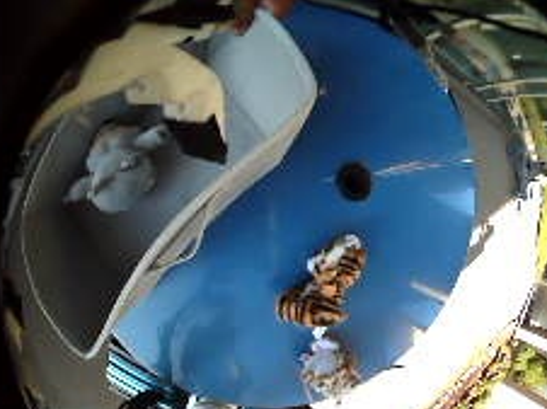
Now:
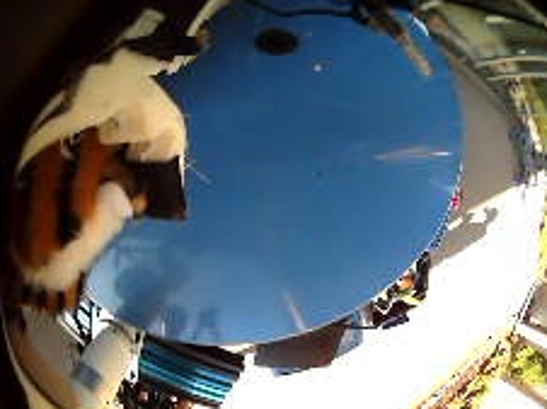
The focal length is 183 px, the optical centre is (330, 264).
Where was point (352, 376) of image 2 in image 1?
[363, 390]
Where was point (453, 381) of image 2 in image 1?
[456, 388]
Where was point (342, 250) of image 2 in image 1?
[388, 336]
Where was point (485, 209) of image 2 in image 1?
[483, 227]
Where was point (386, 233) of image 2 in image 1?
[414, 317]
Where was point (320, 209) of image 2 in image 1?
[379, 317]
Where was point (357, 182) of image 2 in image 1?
[401, 294]
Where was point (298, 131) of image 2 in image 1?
[371, 272]
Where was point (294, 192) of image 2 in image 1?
[365, 313]
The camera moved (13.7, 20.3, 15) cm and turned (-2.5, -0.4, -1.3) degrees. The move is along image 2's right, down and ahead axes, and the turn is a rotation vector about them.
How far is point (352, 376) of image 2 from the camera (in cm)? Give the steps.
Same point in image 1: (363, 390)
Lens distortion: too large to triangulate
Depth by eye ≈ 177.2 cm
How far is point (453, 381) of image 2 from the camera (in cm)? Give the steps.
Same point in image 1: (456, 388)
Lens distortion: too large to triangulate
Depth by eye ≈ 339.6 cm
